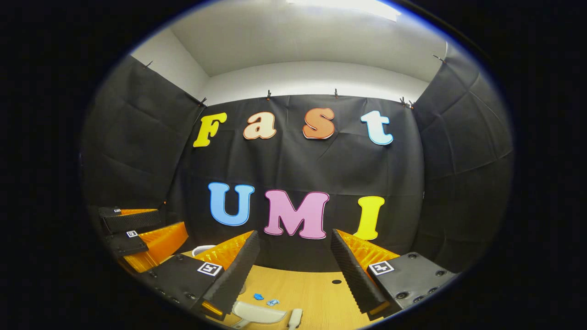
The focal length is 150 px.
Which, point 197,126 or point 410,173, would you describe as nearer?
point 410,173

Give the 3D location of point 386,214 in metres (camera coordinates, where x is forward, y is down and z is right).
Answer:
(0.655, 0.206, 0.503)

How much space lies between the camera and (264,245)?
72.3 cm

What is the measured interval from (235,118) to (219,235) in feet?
2.761

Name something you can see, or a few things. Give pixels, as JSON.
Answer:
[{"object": "small broom", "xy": [294, 318]}]

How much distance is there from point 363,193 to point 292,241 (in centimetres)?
45.0

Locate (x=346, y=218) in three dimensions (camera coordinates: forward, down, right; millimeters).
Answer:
(682, 219, 277)

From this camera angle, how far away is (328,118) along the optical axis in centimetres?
75.7

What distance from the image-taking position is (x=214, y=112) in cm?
92.9

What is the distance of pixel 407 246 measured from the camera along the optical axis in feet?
1.980

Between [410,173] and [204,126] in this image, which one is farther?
[204,126]

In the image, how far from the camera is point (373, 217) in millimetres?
664

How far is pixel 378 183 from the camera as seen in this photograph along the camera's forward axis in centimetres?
68.1

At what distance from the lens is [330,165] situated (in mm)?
726

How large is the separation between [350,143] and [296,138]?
0.286 metres

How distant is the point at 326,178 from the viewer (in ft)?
2.362

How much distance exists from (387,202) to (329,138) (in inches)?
19.26
